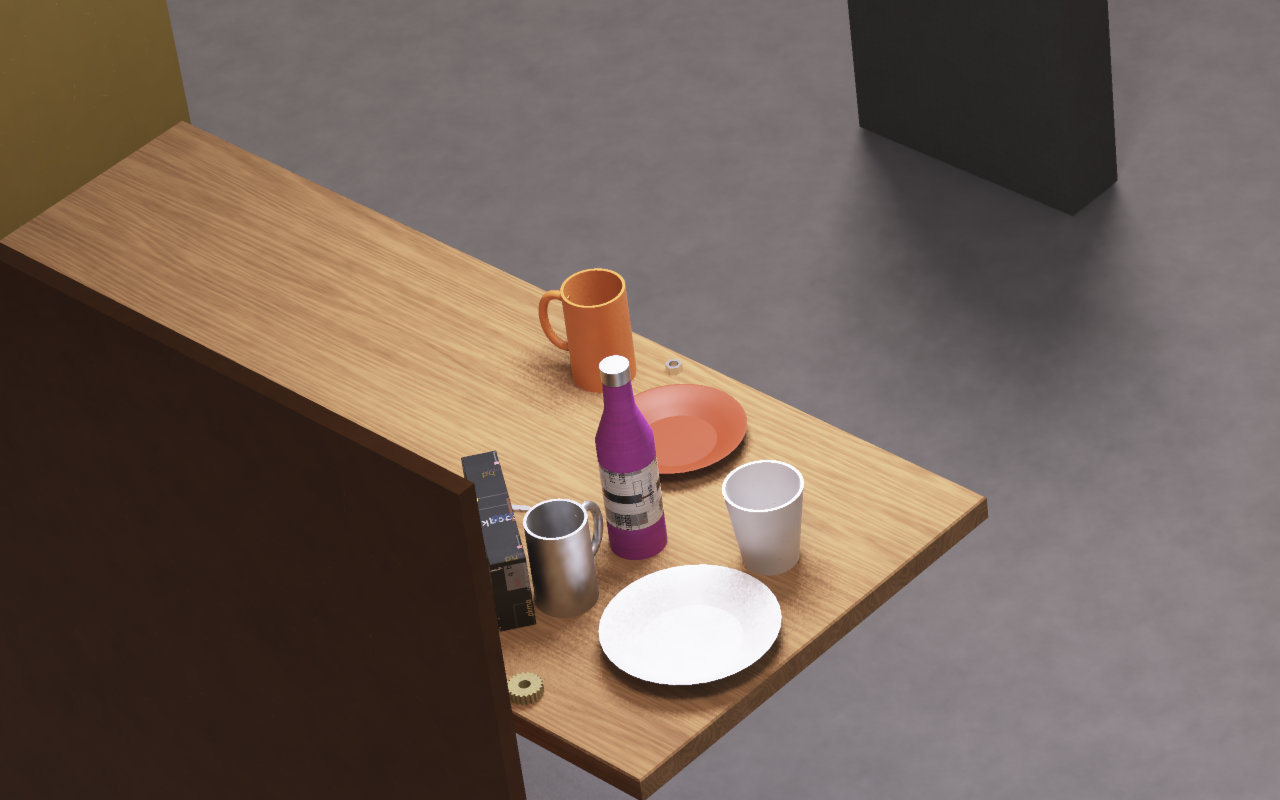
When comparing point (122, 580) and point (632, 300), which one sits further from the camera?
point (632, 300)

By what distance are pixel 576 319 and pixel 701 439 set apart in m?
0.188

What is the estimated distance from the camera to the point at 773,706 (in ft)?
19.756

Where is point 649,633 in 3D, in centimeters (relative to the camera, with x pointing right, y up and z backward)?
(1.0, -23.5, -474.5)

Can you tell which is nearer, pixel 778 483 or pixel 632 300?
pixel 778 483

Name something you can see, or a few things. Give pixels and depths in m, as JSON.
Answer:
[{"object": "bottle", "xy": [628, 468], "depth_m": 4.771}, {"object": "plate", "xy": [691, 425], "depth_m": 5.005}]

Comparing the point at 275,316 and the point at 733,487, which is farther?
the point at 275,316

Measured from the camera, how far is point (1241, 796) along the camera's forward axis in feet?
19.020

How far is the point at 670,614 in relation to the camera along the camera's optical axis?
476.4 cm

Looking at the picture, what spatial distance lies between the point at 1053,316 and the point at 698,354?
1.643ft

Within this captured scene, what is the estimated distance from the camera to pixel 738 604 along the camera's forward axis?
4.758 metres

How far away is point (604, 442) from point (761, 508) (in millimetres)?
184

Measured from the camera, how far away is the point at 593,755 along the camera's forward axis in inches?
181.73

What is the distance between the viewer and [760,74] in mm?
7165

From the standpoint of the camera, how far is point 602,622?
4.735 metres

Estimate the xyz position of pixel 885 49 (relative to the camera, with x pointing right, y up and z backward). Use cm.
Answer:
(35.9, 51.2, -688.1)

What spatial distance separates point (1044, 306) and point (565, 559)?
2.018 metres

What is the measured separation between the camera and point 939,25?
6.767m
